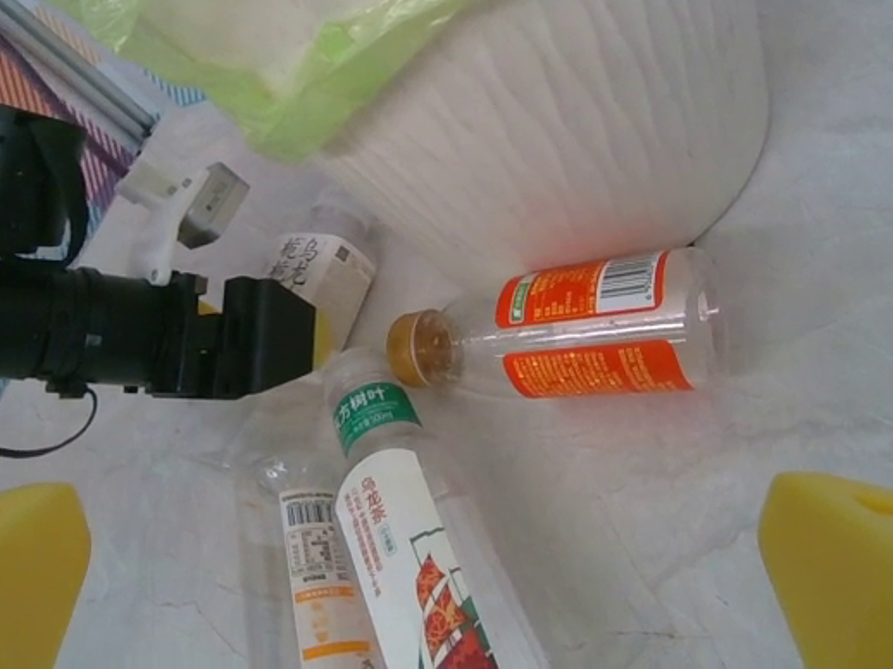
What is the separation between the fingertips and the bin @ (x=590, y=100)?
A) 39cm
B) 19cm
B

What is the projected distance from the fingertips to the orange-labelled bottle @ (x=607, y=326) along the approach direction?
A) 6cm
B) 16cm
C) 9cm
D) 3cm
B

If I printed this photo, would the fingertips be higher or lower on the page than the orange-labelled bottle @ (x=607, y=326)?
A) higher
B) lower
B

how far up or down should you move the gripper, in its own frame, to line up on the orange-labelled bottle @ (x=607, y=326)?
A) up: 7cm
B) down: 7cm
B

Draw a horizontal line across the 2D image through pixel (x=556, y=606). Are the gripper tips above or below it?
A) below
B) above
B

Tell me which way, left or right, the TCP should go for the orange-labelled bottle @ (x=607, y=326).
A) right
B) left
A

